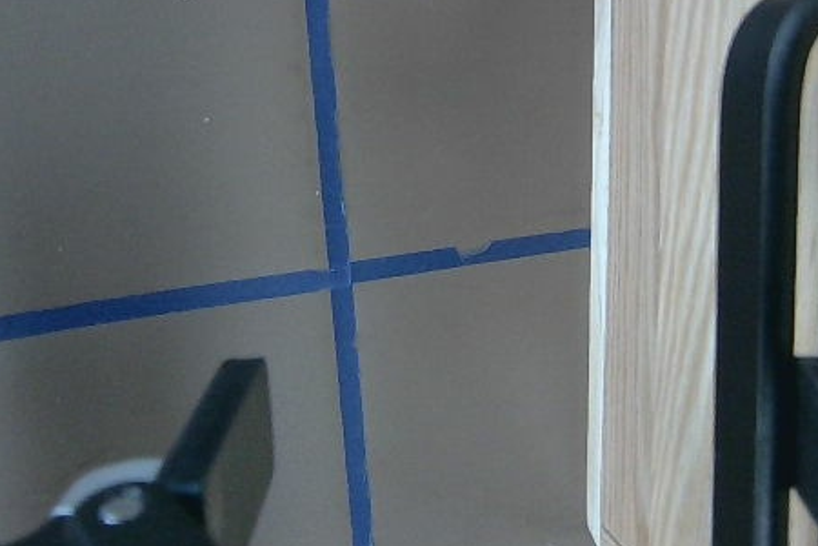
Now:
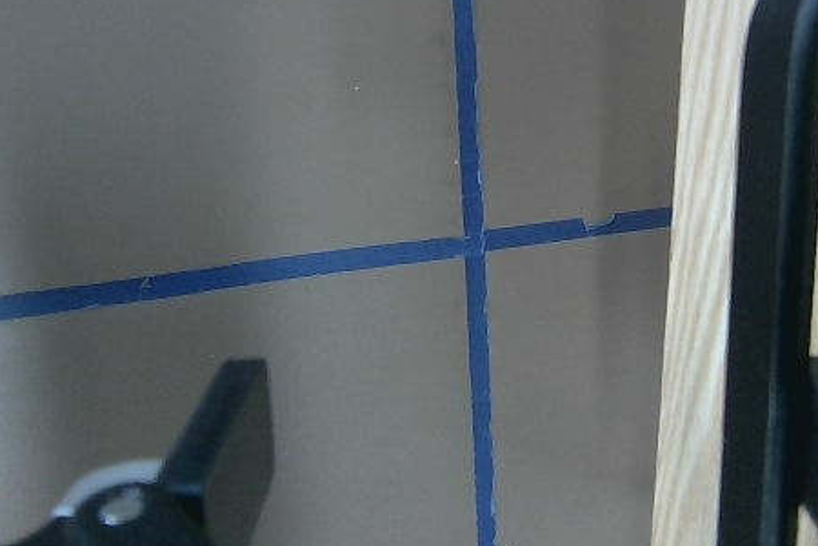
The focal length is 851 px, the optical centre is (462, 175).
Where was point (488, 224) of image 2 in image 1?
[354, 256]
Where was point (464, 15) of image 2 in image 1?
[320, 43]
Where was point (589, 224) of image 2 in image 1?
[464, 253]
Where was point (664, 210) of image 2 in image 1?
[545, 236]
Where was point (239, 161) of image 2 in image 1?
[83, 196]
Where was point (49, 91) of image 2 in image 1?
out of view
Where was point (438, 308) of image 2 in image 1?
[305, 343]
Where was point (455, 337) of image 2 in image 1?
[323, 373]
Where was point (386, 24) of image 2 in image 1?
[237, 53]
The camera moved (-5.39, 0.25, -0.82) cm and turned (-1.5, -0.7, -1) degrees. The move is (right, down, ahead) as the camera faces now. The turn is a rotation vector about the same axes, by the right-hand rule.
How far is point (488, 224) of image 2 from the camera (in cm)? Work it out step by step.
In image 1: (354, 256)
Lens distortion: small
Without the rotation = (354, 256) rotated by (1.5, 0.7, 1) degrees = (364, 232)
Parallax in x = 364 − 488 = -124 px
Pixels from centre = 364 − 462 = -98 px
Depth = (focal length × move right − pixels from centre × move ahead) / parallax = (851 × (-5.39) − (-98) × (-0.82)) / (-124) = (-4586.89 − 80.36) / (-124) = -4667.25 / (-124) = 37.6 cm
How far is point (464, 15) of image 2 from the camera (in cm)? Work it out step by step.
In image 1: (320, 43)
Lens distortion: small
Without the rotation = (320, 43) rotated by (1.5, 0.7, 1) degrees = (333, 18)
Parallax in x = 333 − 464 = -131 px
Pixels from centre = 333 − 462 = -129 px
Depth = (focal length × move right − pixels from centre × move ahead) / parallax = (851 × (-5.39) − (-129) × (-0.82)) / (-131) = (-4586.89 − 105.78) / (-131) = -4692.67 / (-131) = 35.8 cm
